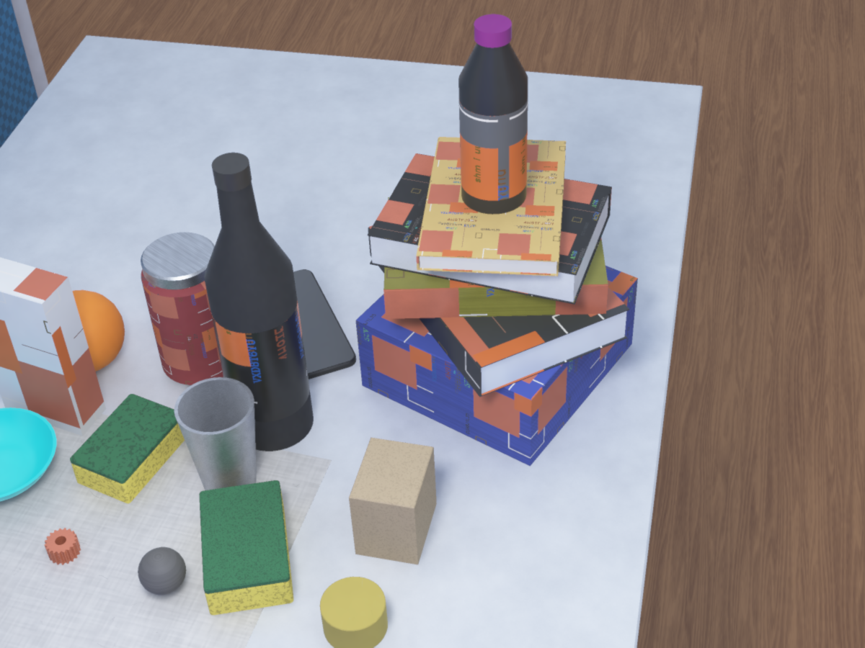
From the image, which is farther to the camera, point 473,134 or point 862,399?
point 862,399

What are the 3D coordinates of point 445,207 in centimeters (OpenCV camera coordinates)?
(1.2, -10.2, 117.5)

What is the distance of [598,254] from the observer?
1199mm

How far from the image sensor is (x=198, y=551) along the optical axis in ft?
3.829

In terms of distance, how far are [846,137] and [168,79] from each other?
1.463 meters

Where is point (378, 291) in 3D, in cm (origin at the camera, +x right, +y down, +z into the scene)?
(-5.6, -3.4, 141.2)

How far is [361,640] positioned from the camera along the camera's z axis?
3.522 ft

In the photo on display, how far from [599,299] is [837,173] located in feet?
5.010

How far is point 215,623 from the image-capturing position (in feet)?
3.645

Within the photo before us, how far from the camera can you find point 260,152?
1607mm

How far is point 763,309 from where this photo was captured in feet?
7.468

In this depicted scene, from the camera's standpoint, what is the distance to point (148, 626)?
111.1 cm

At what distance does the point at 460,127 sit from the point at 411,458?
0.282 metres

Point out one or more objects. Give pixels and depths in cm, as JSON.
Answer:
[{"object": "gear", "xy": [62, 546], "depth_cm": 115.6}, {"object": "sponge", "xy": [244, 548], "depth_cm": 112.1}]

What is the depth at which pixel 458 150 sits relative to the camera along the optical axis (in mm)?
1238

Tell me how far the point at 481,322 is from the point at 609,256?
300mm

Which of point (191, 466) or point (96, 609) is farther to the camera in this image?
point (191, 466)

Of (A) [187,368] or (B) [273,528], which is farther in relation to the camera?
(A) [187,368]
